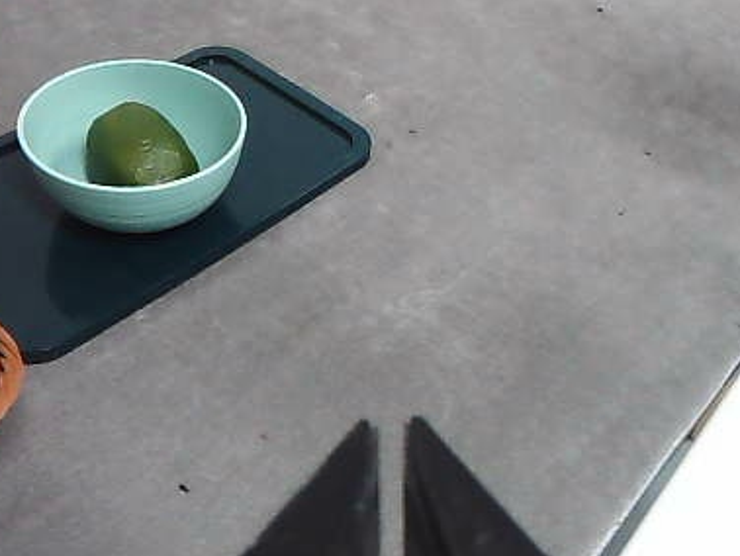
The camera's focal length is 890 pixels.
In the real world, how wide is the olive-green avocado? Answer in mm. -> 54 millimeters
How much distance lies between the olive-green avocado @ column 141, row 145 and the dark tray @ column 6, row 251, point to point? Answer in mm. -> 93 millimeters
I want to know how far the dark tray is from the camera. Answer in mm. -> 488 millimeters
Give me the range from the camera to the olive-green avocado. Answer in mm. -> 494 millimeters
